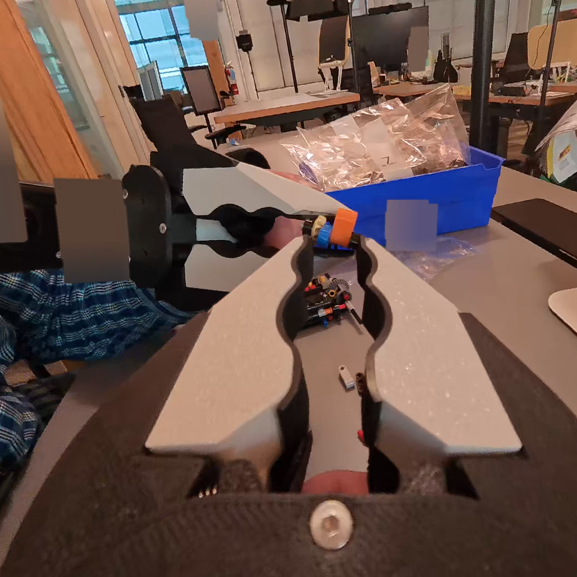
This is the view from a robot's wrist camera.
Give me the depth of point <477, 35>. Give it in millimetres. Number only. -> 888
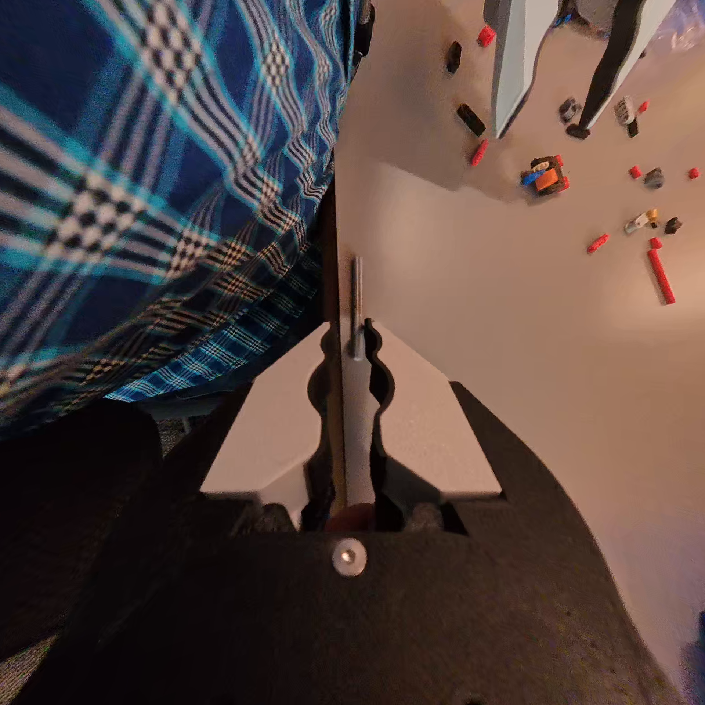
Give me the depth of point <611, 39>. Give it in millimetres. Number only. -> 157
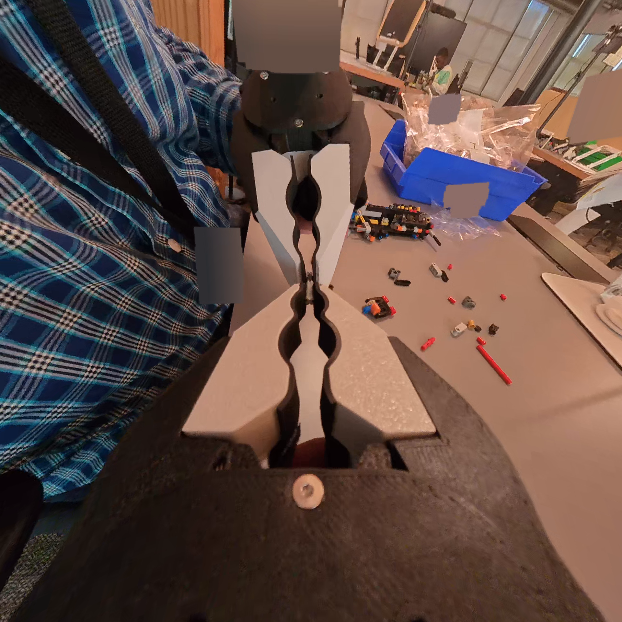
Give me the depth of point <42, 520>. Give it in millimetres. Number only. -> 275
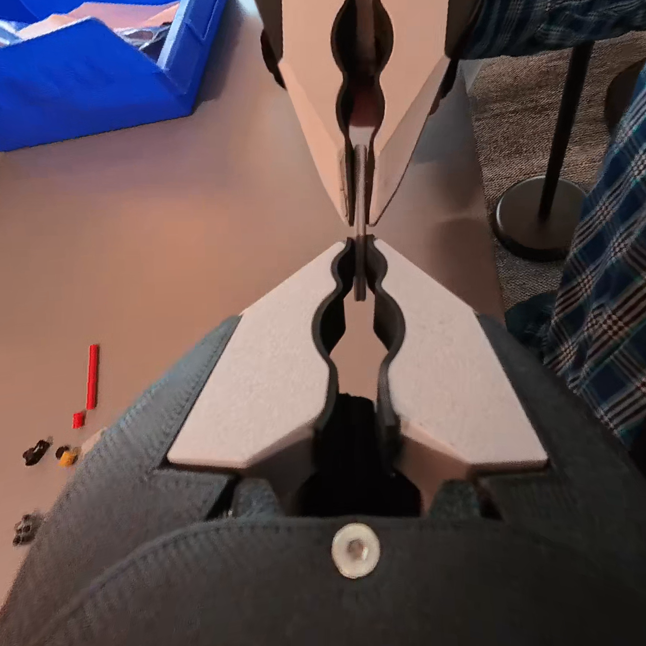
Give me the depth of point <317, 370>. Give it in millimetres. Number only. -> 82
